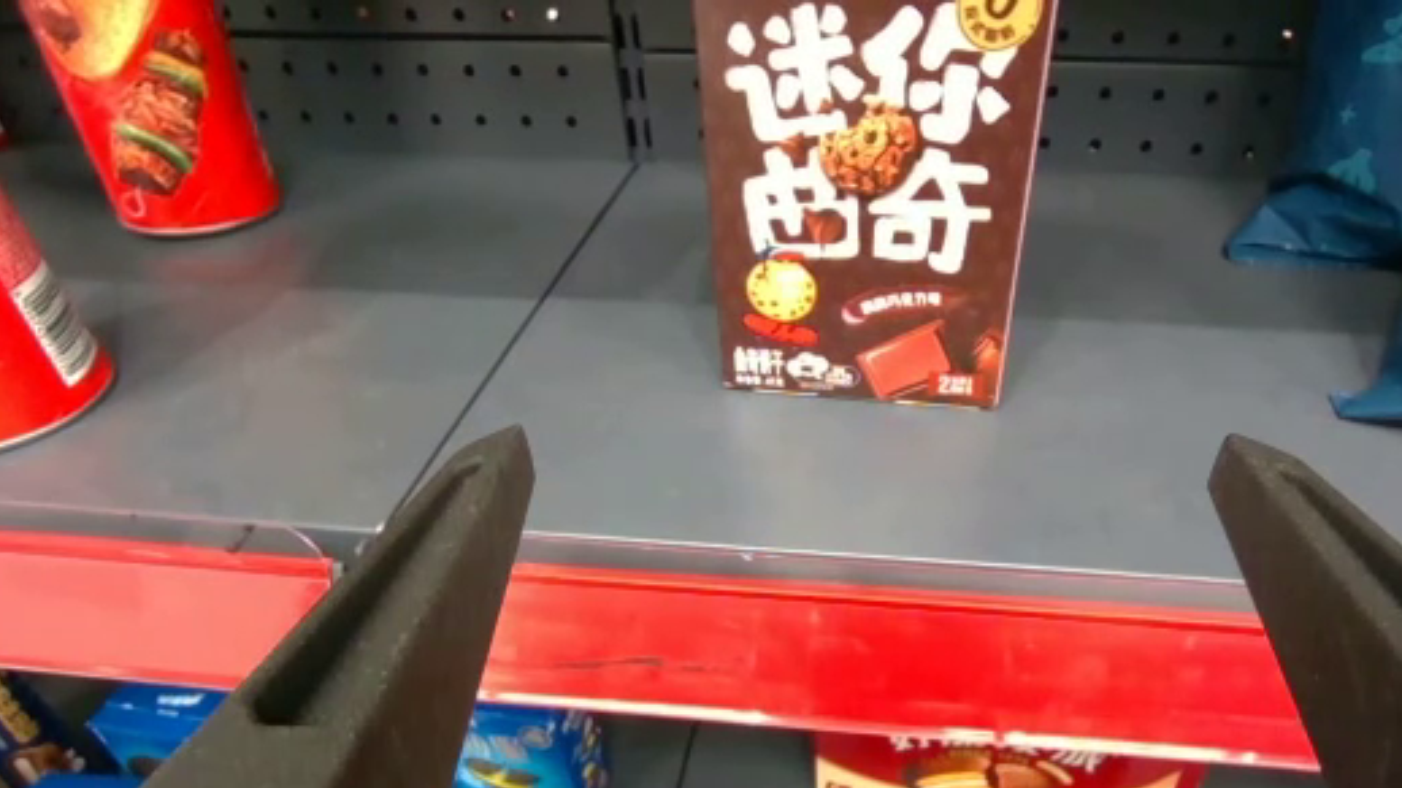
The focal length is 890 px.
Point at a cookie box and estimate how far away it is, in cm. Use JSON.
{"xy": [870, 188], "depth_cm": 25.3}
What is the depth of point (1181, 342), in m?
0.334
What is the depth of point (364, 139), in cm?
48.0
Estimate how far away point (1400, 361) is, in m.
0.305
